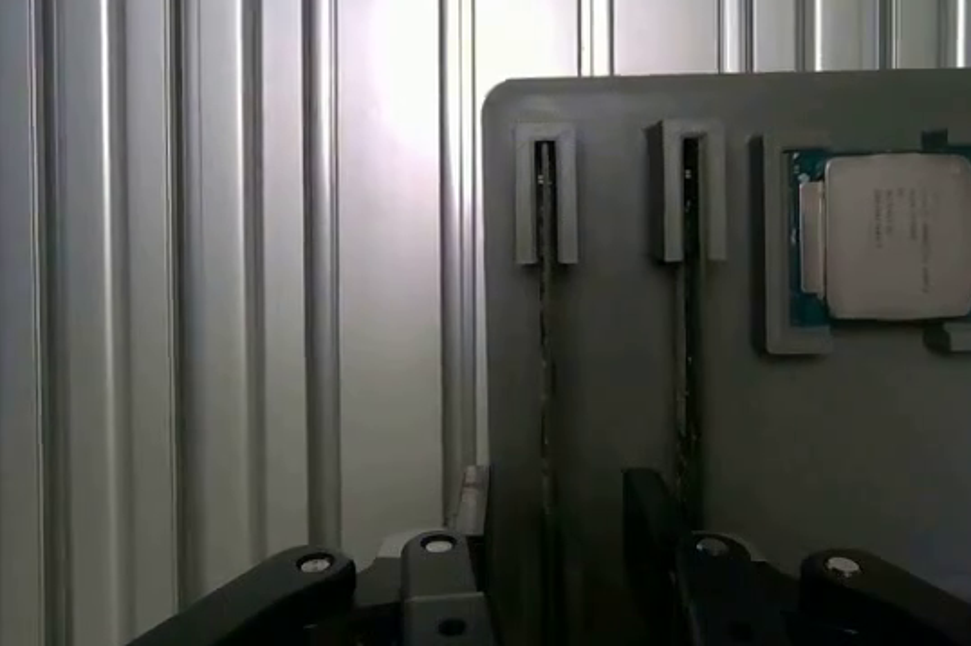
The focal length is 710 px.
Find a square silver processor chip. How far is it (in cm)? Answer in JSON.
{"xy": [899, 208], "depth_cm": 17.9}
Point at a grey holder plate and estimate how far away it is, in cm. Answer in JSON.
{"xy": [905, 448], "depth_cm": 19.4}
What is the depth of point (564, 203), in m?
0.17
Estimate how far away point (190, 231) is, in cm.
20.7
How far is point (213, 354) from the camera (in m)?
0.21
